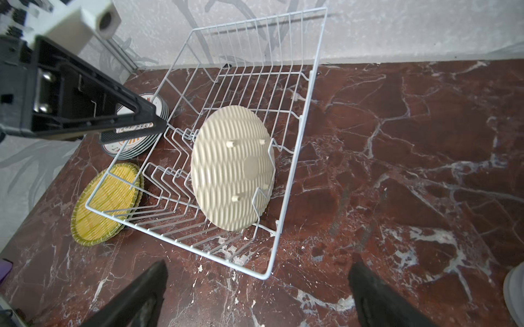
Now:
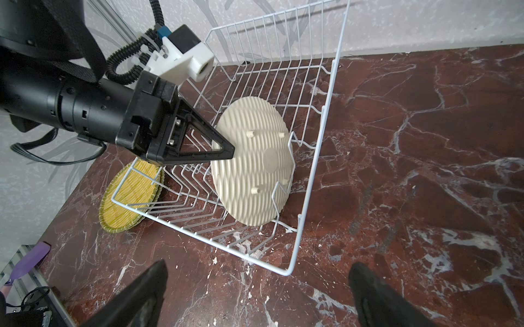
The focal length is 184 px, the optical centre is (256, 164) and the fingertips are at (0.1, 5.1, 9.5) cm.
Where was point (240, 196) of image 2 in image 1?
[221, 205]
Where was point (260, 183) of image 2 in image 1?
[240, 191]
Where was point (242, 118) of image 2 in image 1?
[222, 129]
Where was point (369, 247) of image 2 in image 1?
[347, 246]
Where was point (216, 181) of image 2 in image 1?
[196, 192]
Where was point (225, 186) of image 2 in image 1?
[206, 197]
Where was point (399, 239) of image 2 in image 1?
[373, 238]
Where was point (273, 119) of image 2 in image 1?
[254, 126]
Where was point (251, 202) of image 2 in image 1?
[232, 210]
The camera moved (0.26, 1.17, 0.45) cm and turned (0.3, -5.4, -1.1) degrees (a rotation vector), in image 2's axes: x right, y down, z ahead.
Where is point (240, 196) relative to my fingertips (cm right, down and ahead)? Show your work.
Match in image 1: (221, 205)
Lens distortion: small
With the camera's turn undone = (221, 205) rotated by (-0.3, 5.4, 1.1) degrees = (238, 205)
Disparity in y = 205 - 196 = 9 px, too small to triangulate
Depth: about 24.1 cm
Right of the camera: about -2.0 cm
Down from the camera: about 3.9 cm
Offset = (right, down, depth) - fingertips = (-2.0, 3.9, 24.1) - (0.1, 5.1, 9.5) = (-2.1, -1.2, 14.6) cm
Between the fingers? no
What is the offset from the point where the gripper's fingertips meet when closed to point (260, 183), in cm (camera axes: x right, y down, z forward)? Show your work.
Match in image 1: (240, 191)
Lens distortion: small
With the camera's turn undone = (240, 191) rotated by (-0.3, 5.4, 1.1) degrees = (257, 192)
Disparity in y = 192 - 183 = 9 px, too small to triangulate
Depth: about 25.6 cm
Right of the camera: about 0.6 cm
Down from the camera: about 2.4 cm
Offset = (right, down, depth) - fingertips = (0.6, 2.4, 25.6) - (0.1, 5.1, 9.5) = (0.5, -2.7, 16.1) cm
Between the fingers? no
